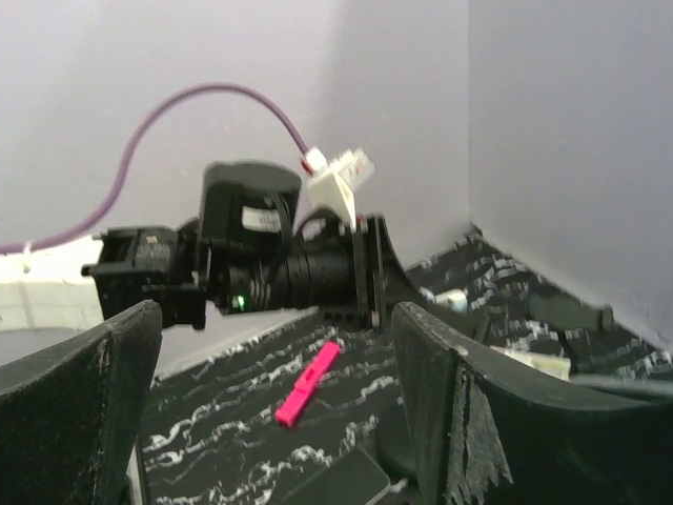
The z-distance from the camera to the spot at (446, 250) is nine hundred fifteen millimetres.
The camera sees the spot at (465, 101) at a depth of eight hundred forty-two millimetres.
Between the spot at (40, 482) and the spot at (412, 368), the one closer to the camera is the spot at (40, 482).
From the viewpoint, the spot at (278, 411) is farther than the spot at (573, 372) by approximately one hundred fifty-nine millimetres.
